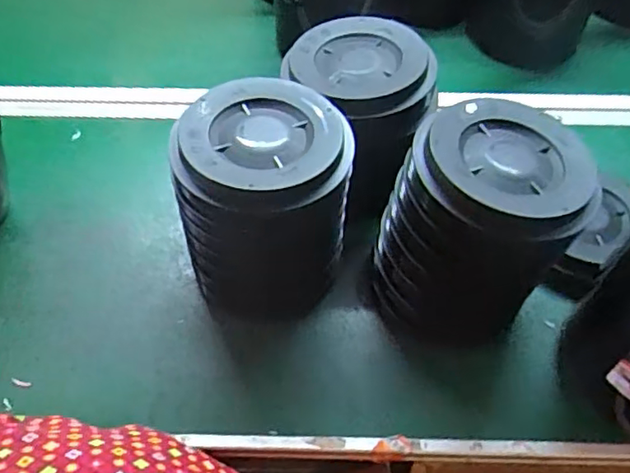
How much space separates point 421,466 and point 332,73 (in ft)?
1.01

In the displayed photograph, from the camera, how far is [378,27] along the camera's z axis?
1.612ft

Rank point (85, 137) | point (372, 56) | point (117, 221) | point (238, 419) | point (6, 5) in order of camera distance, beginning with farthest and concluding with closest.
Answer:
point (6, 5)
point (85, 137)
point (117, 221)
point (372, 56)
point (238, 419)

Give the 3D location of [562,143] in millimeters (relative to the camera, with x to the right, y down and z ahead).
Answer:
(166, -62, 397)

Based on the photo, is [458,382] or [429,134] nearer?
[429,134]

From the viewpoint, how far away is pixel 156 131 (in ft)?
1.92

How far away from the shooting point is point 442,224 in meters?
0.38

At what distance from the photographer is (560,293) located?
0.49 meters

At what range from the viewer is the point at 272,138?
405 mm

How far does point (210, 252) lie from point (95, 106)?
301 millimetres

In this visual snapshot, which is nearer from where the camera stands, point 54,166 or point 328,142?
point 328,142

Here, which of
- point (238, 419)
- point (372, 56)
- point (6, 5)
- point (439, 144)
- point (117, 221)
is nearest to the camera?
point (439, 144)

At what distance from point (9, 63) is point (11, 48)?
3.1 cm

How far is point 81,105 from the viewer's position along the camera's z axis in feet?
2.05

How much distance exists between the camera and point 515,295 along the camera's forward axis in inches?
17.04

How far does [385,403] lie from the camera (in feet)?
1.42

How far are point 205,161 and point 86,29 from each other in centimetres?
76.1

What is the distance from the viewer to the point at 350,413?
426mm

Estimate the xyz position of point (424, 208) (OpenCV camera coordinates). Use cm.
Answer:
(7.1, -1.9, 38.6)

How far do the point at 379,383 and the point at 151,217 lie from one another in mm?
246

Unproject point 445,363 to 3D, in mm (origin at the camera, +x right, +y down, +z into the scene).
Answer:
(100, 98, 453)

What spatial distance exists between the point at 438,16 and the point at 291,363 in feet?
1.41

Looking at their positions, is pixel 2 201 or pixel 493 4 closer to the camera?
pixel 2 201
